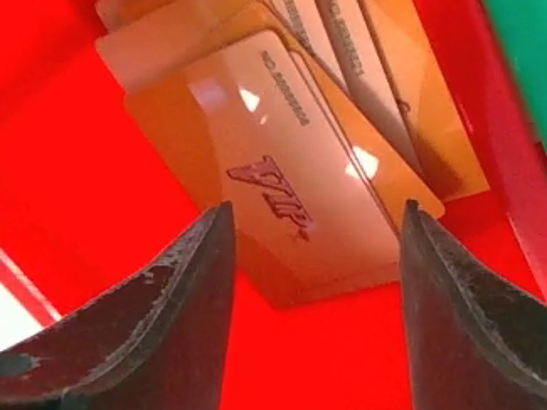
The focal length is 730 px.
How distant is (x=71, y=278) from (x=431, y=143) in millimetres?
106

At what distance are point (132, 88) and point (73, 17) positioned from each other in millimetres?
25

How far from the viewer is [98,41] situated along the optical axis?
0.207 m

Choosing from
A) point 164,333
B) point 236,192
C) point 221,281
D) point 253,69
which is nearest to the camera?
point 164,333

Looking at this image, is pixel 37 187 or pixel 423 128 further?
pixel 423 128

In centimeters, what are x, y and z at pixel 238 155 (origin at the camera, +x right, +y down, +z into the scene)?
(-1.0, -1.5, 21.6)

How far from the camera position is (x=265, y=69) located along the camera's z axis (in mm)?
198

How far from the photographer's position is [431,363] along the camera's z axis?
0.104 m

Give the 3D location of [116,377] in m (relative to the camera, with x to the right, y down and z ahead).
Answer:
(-0.014, 0.016, 0.070)

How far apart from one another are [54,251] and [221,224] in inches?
2.38

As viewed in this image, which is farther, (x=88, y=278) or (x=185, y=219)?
(x=185, y=219)

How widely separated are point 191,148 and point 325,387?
0.080 meters

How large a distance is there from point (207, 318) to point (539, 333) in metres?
0.049

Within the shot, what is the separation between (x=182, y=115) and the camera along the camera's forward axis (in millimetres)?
212

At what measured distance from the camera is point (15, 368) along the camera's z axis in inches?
2.90

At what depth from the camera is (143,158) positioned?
0.710 ft

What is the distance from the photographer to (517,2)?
0.113 m

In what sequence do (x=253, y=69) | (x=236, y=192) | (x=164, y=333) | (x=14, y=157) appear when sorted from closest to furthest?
(x=164, y=333) → (x=14, y=157) → (x=253, y=69) → (x=236, y=192)

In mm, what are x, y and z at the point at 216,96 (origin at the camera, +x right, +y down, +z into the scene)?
(-16, -31, 206)

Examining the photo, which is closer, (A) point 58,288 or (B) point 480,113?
(B) point 480,113

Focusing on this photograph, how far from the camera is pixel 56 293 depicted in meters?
0.175

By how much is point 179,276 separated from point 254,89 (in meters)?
0.107

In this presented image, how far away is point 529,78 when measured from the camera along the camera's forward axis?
0.120 metres
